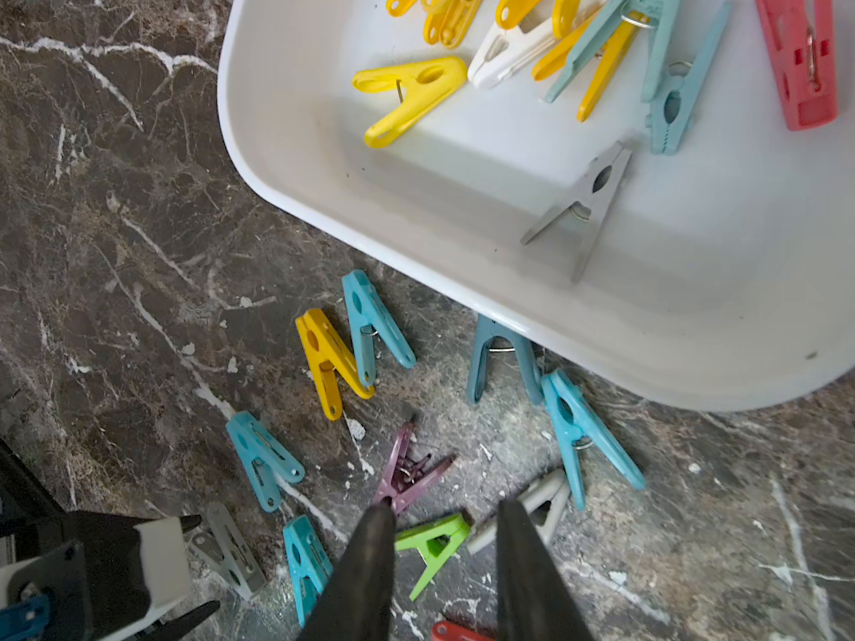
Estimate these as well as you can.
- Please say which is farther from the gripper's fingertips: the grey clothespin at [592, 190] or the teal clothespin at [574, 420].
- the grey clothespin
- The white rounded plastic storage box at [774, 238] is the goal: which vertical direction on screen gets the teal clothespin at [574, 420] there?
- up
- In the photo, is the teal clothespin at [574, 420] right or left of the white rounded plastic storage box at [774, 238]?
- left
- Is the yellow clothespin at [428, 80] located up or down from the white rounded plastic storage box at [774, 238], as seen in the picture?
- up
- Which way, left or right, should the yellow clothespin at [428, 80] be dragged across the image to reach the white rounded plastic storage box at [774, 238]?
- right
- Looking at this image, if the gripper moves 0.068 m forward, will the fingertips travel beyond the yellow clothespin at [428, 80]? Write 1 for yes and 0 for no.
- 0
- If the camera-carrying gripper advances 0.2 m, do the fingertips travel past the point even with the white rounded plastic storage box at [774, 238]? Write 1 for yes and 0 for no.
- 1
